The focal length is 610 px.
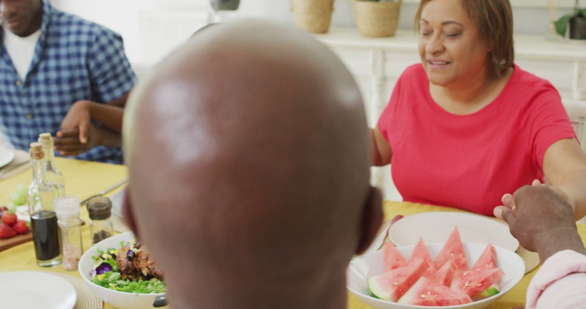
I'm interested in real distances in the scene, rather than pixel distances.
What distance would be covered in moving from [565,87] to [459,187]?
1.42 meters

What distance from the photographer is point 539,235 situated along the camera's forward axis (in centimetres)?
89

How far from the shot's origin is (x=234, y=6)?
139 inches

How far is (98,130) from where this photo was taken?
2.28 m

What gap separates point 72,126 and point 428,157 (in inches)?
47.5

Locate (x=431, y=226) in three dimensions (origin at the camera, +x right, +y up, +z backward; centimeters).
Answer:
(34, -18, -149)

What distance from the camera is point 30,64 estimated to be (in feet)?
7.91

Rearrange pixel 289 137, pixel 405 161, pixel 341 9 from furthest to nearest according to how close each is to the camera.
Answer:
pixel 341 9, pixel 405 161, pixel 289 137

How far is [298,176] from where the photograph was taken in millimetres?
382

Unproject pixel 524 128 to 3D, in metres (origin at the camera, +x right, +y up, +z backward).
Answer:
(0.68, 0.08, -1.78)

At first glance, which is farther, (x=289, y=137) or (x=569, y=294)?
(x=569, y=294)

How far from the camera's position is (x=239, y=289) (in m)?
0.42

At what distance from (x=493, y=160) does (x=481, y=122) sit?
0.40 feet

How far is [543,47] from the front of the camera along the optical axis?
2.92m

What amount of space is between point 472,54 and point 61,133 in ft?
4.44

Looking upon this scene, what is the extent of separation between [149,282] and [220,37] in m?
0.86

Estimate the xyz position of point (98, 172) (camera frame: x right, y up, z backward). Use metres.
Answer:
(-0.63, -0.06, -1.97)

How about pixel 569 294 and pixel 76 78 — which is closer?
pixel 569 294

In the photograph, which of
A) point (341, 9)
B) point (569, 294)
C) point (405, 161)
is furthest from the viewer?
point (341, 9)

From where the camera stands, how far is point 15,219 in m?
1.50

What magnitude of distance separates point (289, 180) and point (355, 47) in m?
2.88

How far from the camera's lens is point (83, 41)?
241 cm
